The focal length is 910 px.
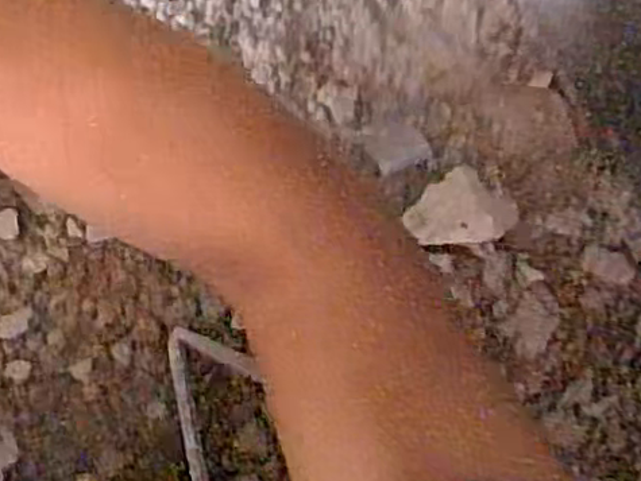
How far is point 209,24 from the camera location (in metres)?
0.692

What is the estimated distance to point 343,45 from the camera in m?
0.706

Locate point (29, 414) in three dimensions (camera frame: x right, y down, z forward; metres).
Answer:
(-0.211, 0.126, 0.647)

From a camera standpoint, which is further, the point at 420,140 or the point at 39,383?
the point at 420,140

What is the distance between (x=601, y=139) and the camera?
69.7 cm

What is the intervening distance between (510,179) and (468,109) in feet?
0.216

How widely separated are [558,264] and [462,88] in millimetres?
156

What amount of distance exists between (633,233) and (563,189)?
0.204 feet

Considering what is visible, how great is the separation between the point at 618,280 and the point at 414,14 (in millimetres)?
256

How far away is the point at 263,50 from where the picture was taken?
2.268 feet

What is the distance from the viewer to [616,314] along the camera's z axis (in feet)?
2.296

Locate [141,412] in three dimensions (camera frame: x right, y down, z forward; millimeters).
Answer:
(-131, 126, 654)

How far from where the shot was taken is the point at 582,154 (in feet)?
2.306

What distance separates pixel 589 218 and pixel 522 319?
0.303ft

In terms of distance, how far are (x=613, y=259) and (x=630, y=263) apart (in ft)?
0.043

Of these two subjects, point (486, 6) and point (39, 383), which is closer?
point (39, 383)

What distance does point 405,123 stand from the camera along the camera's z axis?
2.352 ft

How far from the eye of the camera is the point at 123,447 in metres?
0.651

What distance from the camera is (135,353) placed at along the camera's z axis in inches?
25.86

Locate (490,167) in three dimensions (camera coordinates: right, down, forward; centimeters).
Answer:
(13.0, -5.6, 70.9)
